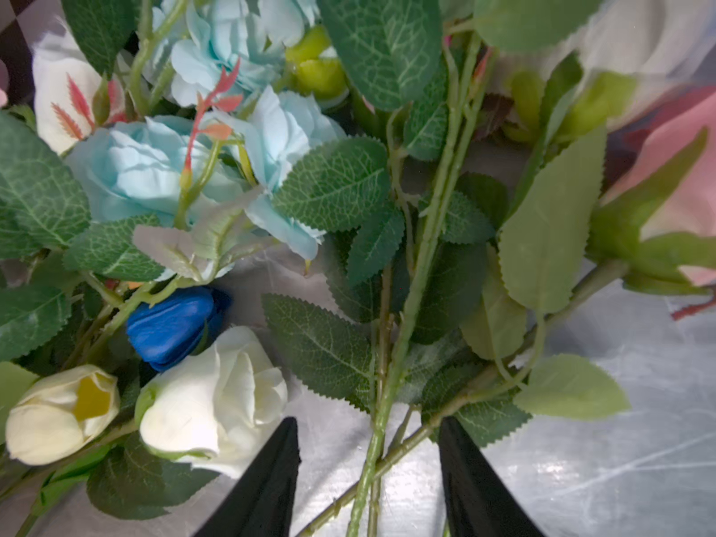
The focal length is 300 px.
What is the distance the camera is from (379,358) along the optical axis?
0.403ft

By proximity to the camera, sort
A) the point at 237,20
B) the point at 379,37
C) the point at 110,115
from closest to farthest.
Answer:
the point at 379,37 → the point at 237,20 → the point at 110,115

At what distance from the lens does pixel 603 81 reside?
88 mm

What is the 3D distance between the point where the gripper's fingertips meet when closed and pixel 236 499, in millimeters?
42

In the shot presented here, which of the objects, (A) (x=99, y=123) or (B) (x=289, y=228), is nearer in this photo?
(B) (x=289, y=228)

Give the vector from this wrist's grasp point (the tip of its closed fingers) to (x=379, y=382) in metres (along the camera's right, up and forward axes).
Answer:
(0.005, 0.005, 0.027)

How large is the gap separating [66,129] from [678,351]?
0.902ft

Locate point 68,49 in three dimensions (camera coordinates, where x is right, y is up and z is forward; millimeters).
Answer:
(-121, 86, 128)

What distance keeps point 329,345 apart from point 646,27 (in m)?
0.140

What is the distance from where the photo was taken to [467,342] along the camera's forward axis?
0.122m

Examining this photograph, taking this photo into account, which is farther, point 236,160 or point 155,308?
point 155,308

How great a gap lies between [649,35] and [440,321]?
0.336 feet

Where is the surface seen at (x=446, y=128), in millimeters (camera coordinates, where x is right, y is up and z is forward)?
(32, 47, 107)

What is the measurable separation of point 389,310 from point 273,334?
0.050 m

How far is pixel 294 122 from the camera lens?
0.095m

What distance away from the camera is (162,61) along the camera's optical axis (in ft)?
0.377

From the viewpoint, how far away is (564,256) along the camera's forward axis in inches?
3.87

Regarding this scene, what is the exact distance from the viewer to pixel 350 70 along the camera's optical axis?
0.080 m

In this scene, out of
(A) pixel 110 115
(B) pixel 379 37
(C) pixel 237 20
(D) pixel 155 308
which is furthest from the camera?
(D) pixel 155 308

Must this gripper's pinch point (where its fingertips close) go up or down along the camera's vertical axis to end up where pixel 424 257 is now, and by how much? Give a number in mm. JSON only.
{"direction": "up", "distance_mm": 53}

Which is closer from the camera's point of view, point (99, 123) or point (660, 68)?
point (660, 68)

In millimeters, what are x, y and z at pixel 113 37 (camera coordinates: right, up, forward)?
(-92, 81, 114)

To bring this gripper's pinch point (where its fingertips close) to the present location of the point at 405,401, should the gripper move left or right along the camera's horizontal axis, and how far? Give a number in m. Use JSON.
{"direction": "right", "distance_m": 0.018}

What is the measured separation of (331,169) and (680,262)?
0.107m

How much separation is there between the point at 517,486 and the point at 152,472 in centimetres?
16.8

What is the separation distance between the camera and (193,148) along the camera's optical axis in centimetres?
10.9

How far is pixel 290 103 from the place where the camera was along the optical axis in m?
0.098
